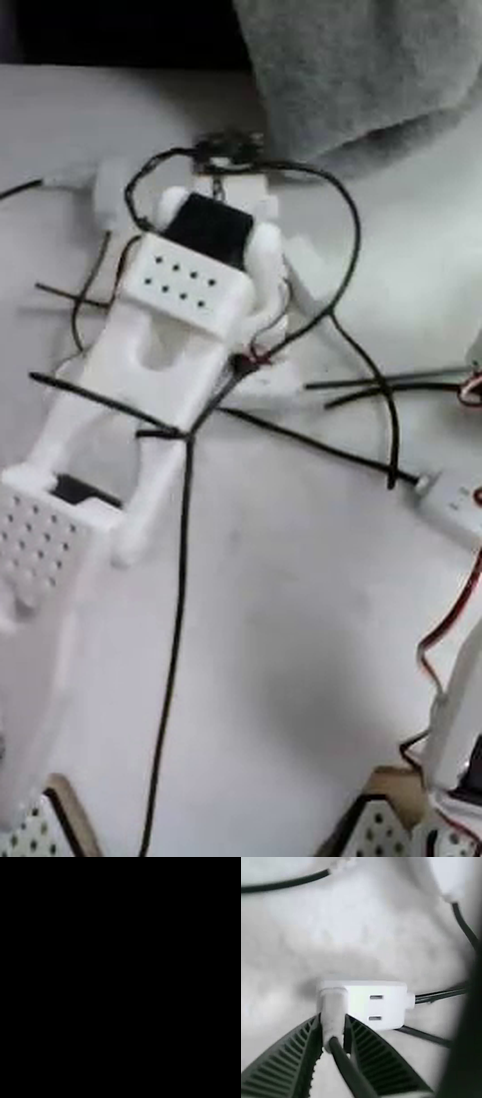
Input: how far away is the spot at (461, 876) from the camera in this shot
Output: 125mm
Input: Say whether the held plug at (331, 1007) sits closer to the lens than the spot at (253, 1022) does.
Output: yes
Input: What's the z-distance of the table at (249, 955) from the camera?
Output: 129mm
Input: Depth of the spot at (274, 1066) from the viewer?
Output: 88mm
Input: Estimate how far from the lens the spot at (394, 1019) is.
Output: 147mm
